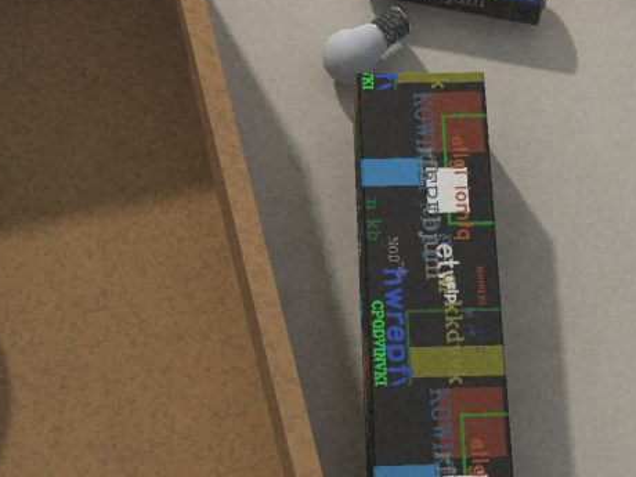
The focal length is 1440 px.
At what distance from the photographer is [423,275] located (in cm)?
46.3

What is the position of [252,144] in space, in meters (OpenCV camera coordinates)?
(-0.023, -0.034, 0.521)

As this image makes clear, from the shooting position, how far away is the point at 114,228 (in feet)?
1.66

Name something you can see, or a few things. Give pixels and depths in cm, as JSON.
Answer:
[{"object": "bulb", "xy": [362, 46], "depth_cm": 51.5}, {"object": "box", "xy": [433, 362], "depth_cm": 45.3}]

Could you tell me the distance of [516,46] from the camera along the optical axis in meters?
0.54

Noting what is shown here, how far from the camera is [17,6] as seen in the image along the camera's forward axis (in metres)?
0.54

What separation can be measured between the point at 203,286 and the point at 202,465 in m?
0.06

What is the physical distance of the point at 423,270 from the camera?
0.46 m

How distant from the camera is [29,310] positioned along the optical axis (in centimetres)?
49.3

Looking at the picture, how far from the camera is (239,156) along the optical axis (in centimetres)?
43.7

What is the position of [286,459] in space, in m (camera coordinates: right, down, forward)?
(-0.009, 0.066, 0.430)

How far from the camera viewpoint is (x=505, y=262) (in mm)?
506
